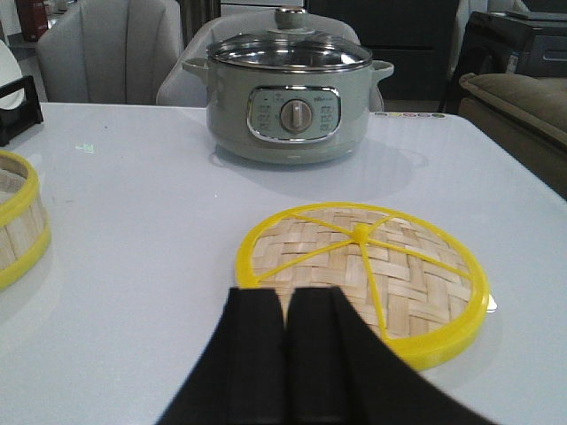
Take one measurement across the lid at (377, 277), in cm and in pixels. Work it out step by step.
Actual size ~ 21.5 cm
Endpoints: (255, 227), (483, 321)
Apparent size = sqrt((483 - 255)**2 + (321 - 227)**2) = 247 px
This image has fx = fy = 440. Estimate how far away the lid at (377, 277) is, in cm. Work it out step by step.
Depth = focal length * actual size / apparent size = 440 * 21.5 / 247 = 38.3 cm
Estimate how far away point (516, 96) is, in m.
1.351
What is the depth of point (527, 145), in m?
1.257
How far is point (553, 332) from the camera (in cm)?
35.2
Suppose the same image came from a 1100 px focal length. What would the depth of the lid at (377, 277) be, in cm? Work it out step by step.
Depth = focal length * actual size / apparent size = 1100 * 21.5 / 247 = 95.7 cm
